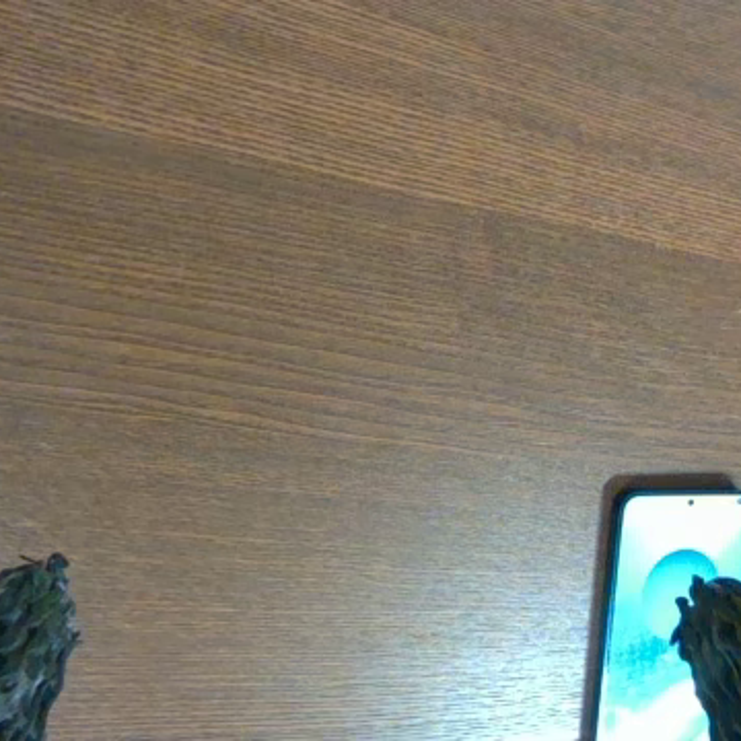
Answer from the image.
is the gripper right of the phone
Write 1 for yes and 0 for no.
0
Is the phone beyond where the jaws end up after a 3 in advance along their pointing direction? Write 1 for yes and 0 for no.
1
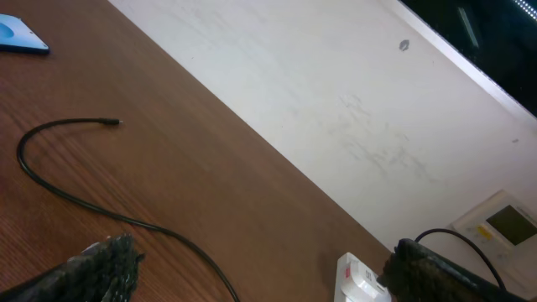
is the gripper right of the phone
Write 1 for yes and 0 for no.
1
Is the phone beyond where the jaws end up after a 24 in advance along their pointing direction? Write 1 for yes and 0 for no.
0
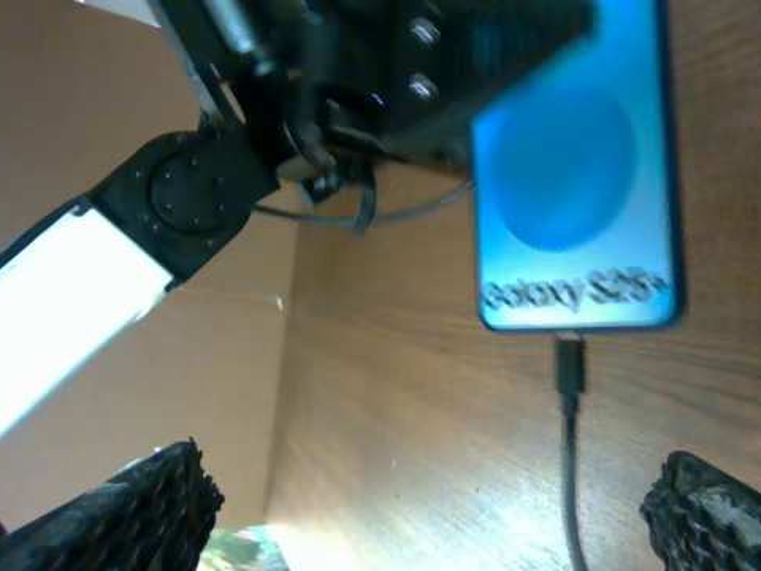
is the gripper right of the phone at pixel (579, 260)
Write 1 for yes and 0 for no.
0
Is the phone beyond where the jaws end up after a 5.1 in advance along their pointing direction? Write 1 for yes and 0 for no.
0
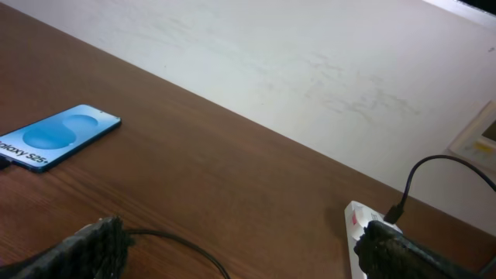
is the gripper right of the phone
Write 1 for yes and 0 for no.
1
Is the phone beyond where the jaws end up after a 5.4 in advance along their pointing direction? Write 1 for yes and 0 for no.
1
